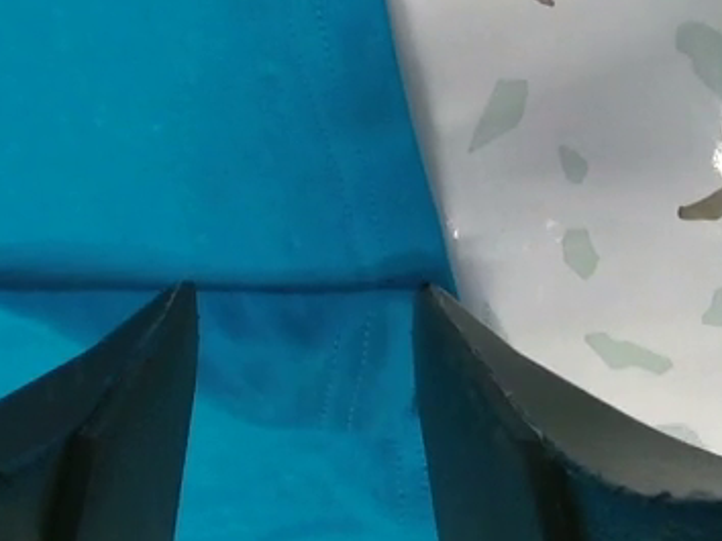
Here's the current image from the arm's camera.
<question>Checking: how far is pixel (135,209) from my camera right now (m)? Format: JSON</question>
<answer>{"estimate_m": 0.202}</answer>
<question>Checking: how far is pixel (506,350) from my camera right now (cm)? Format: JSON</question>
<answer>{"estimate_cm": 11.3}</answer>
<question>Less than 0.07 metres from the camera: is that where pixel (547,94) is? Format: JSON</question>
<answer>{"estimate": false}</answer>
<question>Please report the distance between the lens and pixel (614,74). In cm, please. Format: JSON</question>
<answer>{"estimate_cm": 15.6}</answer>
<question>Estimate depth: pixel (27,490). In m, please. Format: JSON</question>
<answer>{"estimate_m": 0.063}</answer>
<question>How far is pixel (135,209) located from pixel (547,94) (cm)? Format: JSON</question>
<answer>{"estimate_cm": 10.5}</answer>
